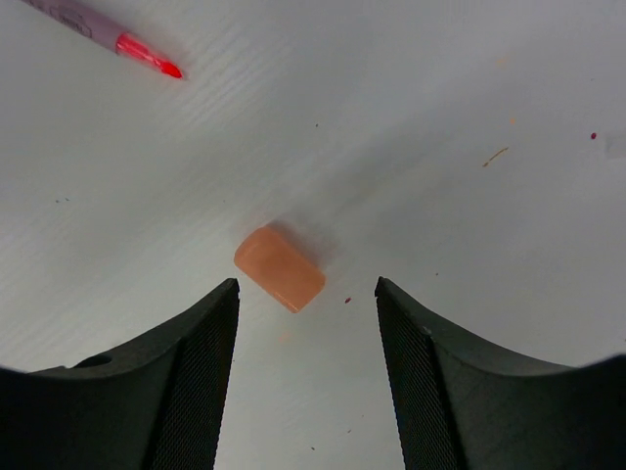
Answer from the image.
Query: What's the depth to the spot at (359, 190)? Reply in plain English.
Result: The camera is separated from the spot at (359, 190) by 17.8cm.
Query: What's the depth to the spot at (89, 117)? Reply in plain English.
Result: The camera is separated from the spot at (89, 117) by 16.7cm.
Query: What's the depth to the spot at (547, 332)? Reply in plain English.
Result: The camera is separated from the spot at (547, 332) by 20.1cm.
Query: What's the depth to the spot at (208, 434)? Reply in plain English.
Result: The camera is separated from the spot at (208, 434) by 10.7cm.
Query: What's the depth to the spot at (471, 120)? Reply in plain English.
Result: The camera is separated from the spot at (471, 120) by 17.0cm.
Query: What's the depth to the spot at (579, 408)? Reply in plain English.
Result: The camera is separated from the spot at (579, 408) by 4.2cm.
